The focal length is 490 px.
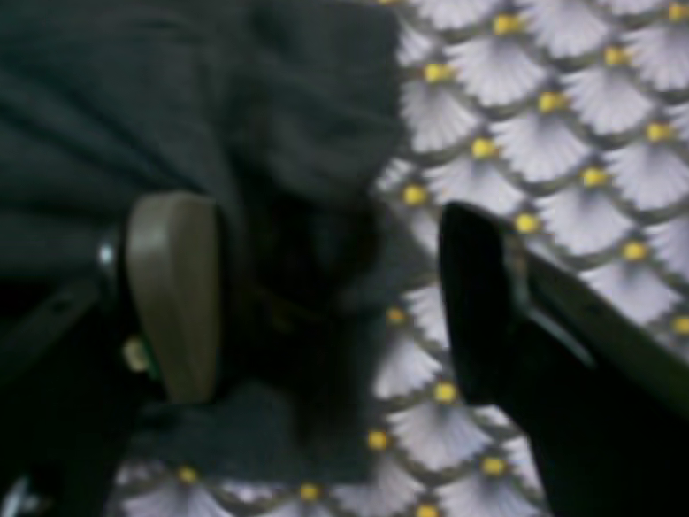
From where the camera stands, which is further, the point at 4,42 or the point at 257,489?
the point at 257,489

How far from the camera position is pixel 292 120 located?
0.130m

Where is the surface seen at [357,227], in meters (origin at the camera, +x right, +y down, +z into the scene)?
(0.003, -0.009, 0.133)

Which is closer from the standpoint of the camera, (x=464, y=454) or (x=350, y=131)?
(x=350, y=131)

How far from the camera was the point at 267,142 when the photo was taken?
0.416 feet

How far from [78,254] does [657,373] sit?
0.125 metres

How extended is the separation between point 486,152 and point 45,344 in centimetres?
13.7

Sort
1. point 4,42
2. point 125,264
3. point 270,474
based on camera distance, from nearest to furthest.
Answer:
point 125,264
point 4,42
point 270,474

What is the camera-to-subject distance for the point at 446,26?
0.157 meters

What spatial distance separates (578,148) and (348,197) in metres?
0.087

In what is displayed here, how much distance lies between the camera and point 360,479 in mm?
157

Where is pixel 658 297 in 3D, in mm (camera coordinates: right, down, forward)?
(108, 14, 170)

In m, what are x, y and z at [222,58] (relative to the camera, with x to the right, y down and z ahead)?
(-0.034, -0.055, 0.135)

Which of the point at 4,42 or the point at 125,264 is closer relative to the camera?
the point at 125,264

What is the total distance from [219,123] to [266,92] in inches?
0.65

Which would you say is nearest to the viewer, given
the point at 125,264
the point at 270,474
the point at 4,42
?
the point at 125,264

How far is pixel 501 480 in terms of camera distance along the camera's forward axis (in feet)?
0.536

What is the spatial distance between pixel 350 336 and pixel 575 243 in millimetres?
82

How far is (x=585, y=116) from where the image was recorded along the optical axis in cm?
16.4

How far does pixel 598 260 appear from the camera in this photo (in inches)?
6.56

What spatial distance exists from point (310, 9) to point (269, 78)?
0.027 metres

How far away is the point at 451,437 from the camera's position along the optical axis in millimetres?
161

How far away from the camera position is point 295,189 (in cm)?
12.6
